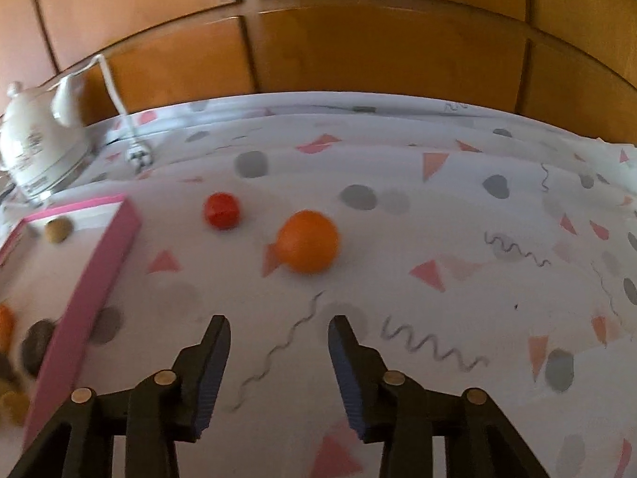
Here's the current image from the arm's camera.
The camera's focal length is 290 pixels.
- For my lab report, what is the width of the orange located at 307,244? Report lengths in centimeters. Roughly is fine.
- 4 cm.
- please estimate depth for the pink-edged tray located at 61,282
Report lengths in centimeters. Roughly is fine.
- 20 cm.
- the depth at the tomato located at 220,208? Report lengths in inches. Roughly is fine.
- 8 in.
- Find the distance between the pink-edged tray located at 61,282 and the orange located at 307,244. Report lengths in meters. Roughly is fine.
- 0.21 m.
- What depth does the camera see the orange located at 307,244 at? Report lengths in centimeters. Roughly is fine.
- 17 cm.
